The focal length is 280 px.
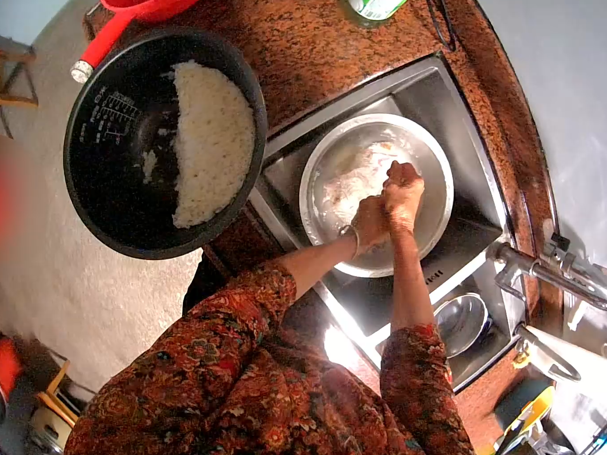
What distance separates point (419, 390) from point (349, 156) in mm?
491

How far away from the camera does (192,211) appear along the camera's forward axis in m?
0.319

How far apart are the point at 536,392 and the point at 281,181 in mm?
1147

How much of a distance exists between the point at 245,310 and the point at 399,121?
45.4 cm

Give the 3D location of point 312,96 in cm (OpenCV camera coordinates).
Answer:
(0.9, -19.4, 37.4)

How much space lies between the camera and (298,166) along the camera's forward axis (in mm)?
606

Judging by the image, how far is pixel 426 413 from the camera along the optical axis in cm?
22.4

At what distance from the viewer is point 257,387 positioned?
0.189m

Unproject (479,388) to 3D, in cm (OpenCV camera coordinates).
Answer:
(52.1, 49.7, 60.3)

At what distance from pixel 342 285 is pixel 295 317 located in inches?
10.10

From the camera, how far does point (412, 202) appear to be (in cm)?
39.8

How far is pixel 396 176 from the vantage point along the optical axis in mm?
419

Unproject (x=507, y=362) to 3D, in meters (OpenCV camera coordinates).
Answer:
(0.610, 0.419, 0.590)

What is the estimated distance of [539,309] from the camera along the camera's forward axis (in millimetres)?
539

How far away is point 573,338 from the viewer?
453 mm

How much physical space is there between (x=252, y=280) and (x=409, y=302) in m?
0.216

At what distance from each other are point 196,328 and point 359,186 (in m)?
0.482

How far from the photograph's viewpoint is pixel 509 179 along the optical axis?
1.458 feet
